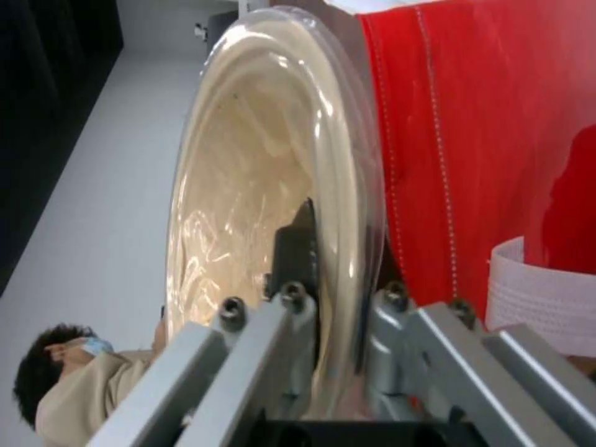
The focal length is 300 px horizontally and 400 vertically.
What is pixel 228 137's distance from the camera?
0.163 meters

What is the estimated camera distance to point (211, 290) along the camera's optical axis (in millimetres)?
184

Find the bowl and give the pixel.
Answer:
[260,180]

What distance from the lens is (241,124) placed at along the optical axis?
0.156m

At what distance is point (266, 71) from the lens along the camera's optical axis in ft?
0.431

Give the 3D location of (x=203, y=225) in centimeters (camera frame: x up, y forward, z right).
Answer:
(0.1, 18.1, -5.6)

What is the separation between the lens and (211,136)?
16.9 cm

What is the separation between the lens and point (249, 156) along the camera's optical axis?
6.41 inches

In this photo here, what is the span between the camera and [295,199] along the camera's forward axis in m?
0.154

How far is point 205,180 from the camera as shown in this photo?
0.588ft
